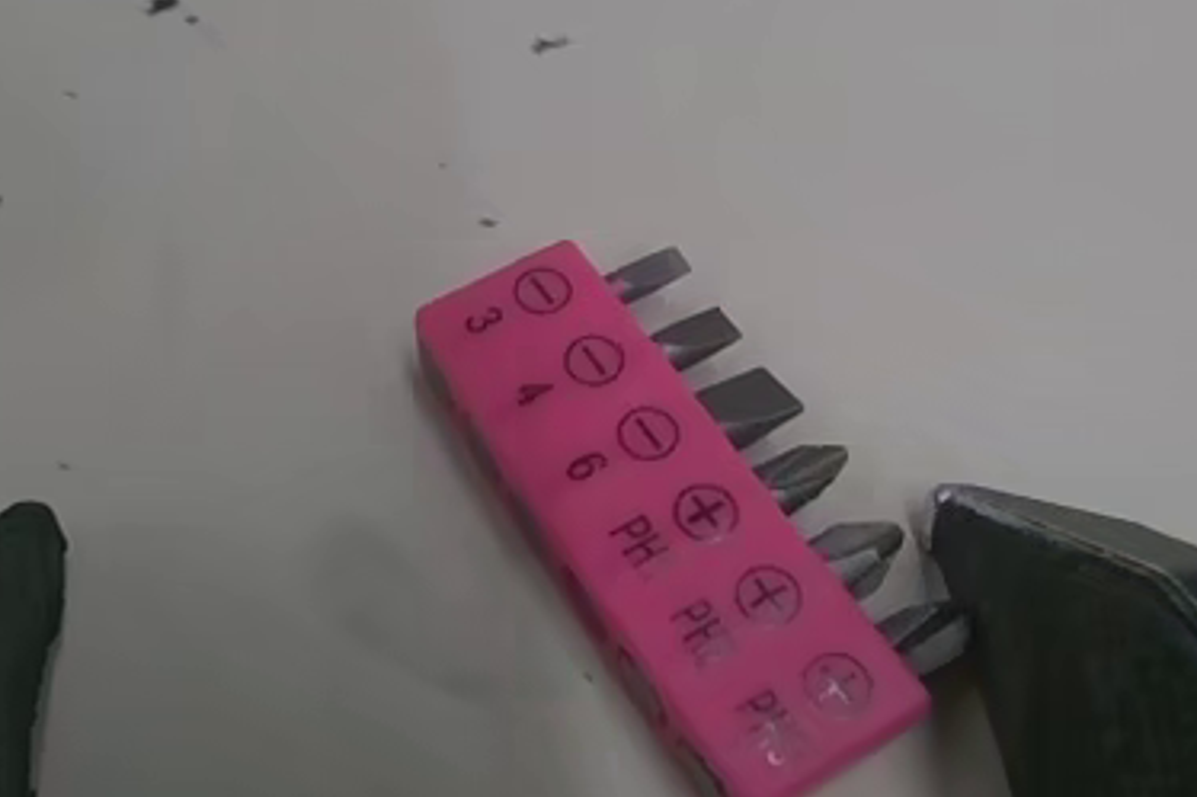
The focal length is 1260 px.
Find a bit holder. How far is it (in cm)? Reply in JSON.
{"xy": [670, 542], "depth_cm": 9.3}
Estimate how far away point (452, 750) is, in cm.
9.5
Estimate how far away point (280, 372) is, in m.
0.112
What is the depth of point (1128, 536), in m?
0.079
